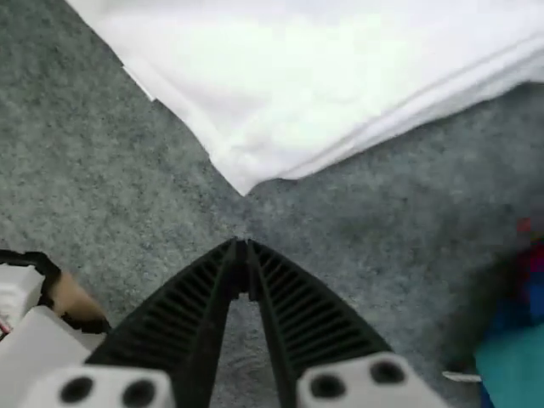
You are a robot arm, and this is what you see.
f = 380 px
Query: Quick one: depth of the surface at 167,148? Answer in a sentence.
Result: Seen from the camera, the surface at 167,148 lies at a depth of 15.9cm.
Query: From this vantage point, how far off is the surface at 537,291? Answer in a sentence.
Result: The depth of the surface at 537,291 is 13.9cm.
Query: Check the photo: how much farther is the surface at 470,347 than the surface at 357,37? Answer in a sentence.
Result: The depth gap between the surface at 357,37 and the farther surface at 470,347 is 6.6cm.
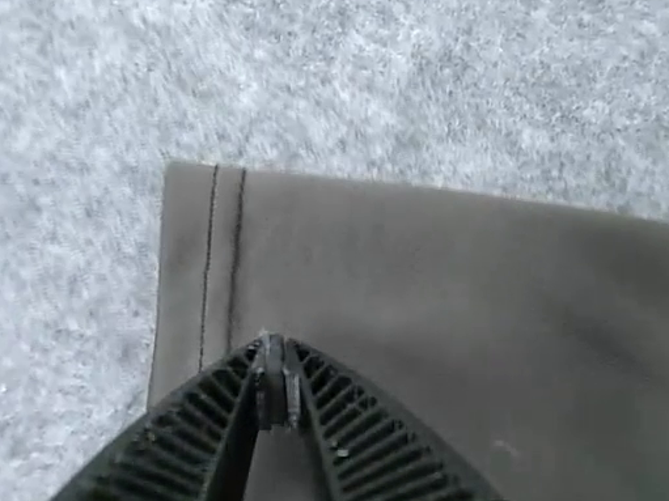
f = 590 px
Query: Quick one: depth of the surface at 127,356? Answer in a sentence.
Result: Seen from the camera, the surface at 127,356 lies at a depth of 14.2cm.
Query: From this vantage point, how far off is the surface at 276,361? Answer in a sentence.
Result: The depth of the surface at 276,361 is 12.2cm.
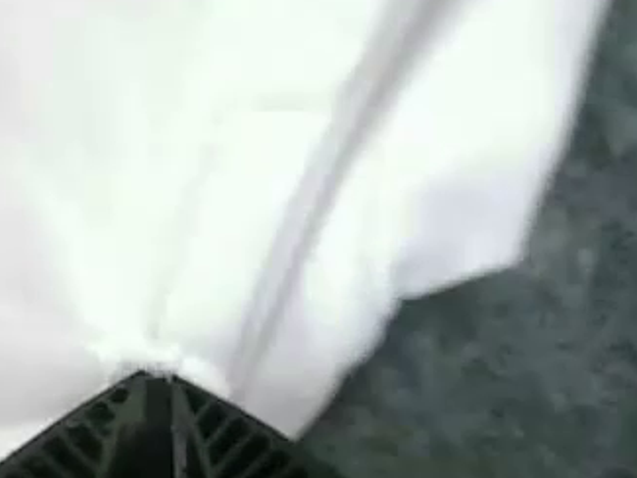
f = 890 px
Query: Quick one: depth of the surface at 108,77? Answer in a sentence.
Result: Seen from the camera, the surface at 108,77 lies at a depth of 11.9cm.
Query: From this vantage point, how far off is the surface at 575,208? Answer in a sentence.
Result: The depth of the surface at 575,208 is 13.3cm.
